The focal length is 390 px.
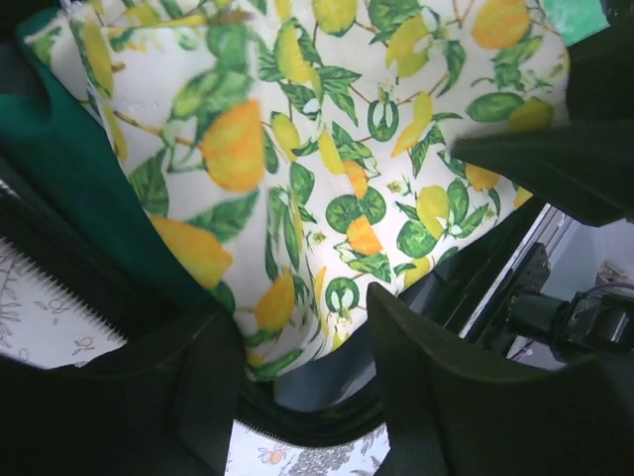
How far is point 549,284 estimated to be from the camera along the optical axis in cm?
59.6

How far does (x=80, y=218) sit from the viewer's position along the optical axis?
118mm

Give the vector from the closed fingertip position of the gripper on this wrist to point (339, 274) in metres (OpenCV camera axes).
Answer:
(0.015, -0.003, 0.034)

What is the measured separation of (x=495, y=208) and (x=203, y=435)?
192 millimetres

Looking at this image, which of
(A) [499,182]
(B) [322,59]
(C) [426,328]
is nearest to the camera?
(C) [426,328]

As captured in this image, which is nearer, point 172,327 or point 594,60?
point 172,327

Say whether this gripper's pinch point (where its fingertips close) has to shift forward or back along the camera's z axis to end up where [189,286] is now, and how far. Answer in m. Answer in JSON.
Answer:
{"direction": "back", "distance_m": 0.020}

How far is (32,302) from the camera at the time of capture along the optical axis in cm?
20.4

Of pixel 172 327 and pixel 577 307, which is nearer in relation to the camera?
pixel 172 327

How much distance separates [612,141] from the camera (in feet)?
0.480

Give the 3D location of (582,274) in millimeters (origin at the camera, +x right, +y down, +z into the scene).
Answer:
(480, 57, 673)

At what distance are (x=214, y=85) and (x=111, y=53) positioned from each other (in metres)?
0.026

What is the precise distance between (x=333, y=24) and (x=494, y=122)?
0.092 m

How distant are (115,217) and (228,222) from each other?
0.039 meters

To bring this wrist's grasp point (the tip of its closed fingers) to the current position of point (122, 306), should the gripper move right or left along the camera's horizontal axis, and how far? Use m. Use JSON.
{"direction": "left", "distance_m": 0.054}

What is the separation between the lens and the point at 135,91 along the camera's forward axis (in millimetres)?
98

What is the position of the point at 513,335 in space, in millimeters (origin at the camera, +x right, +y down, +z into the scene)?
(275, 127, 519)

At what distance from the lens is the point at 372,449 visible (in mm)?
406

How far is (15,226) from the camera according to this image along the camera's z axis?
9.7cm

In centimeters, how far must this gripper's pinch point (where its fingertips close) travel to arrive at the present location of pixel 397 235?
6.5

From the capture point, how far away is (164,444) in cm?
6.7

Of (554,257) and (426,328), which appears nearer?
(426,328)

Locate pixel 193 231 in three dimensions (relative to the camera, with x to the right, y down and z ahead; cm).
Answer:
(-3.3, -0.3, 11.1)

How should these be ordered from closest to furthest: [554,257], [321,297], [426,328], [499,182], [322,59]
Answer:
[426,328] < [322,59] < [321,297] < [499,182] < [554,257]

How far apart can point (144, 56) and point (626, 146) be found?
16.6 cm

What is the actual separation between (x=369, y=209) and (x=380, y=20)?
8.0cm

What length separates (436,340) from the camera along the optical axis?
0.287 ft
